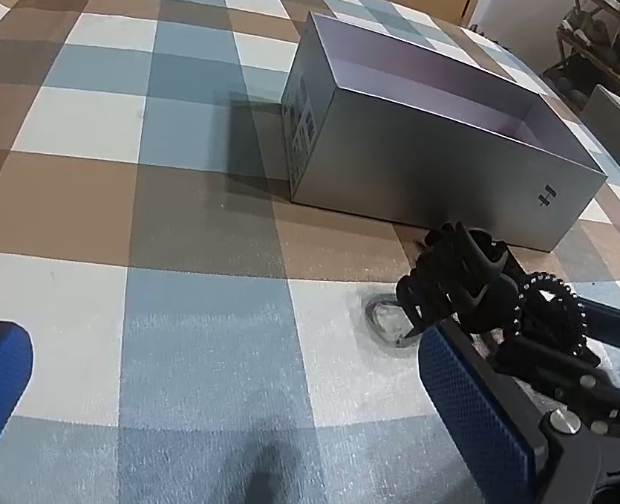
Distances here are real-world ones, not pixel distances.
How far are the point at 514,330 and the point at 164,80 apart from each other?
0.240 meters

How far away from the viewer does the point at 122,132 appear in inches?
8.35

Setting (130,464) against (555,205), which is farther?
(555,205)

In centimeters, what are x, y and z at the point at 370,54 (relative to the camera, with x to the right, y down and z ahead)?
(4.1, -11.8, 26.0)

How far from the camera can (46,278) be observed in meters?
0.145

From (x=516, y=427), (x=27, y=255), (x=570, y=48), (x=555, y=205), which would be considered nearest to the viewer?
(x=516, y=427)

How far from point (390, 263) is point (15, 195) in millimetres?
171

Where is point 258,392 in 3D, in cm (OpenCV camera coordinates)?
(-1.6, 4.7, 14.9)

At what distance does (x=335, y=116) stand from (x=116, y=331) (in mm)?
120

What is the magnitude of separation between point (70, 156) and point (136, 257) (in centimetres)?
6.8

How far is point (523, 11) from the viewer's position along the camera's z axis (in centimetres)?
199.8

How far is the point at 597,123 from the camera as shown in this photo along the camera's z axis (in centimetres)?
55.6

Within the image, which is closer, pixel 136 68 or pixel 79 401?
pixel 79 401

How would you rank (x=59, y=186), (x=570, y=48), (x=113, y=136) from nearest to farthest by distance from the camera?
(x=59, y=186) → (x=113, y=136) → (x=570, y=48)

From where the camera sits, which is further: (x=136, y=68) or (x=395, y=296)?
(x=136, y=68)

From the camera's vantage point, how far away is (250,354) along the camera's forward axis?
0.517ft

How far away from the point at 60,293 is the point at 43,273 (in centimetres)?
1.1

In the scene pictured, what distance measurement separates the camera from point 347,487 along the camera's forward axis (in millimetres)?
136

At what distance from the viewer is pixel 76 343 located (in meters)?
0.135

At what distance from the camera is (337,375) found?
0.539ft

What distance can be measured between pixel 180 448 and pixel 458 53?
0.547 metres

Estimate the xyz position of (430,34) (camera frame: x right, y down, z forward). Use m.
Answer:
(0.168, -0.276, 0.539)

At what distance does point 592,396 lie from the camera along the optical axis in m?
0.140
